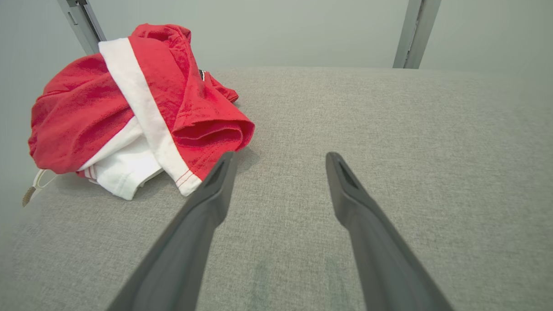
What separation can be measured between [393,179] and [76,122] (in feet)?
0.923

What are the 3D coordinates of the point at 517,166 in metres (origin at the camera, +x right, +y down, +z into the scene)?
(0.219, 0.010, 0.194)

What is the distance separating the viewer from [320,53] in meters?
0.651

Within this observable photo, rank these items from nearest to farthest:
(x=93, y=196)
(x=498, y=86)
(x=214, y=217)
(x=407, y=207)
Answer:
(x=214, y=217), (x=407, y=207), (x=93, y=196), (x=498, y=86)

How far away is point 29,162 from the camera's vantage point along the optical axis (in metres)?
0.533

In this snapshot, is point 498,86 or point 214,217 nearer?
point 214,217

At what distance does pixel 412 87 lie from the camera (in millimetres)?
309

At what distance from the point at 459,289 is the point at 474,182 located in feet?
0.313

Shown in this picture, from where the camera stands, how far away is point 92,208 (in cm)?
20.2

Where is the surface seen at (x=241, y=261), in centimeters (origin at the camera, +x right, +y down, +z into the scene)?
(-2.5, 7.6, 16.2)

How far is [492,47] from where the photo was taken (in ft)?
1.844

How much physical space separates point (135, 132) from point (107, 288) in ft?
0.404

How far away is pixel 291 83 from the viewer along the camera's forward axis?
345mm

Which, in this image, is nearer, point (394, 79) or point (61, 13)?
point (394, 79)

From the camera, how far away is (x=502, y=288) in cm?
13.5

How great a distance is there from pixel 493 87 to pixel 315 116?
26.7 cm

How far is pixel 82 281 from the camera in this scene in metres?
0.160
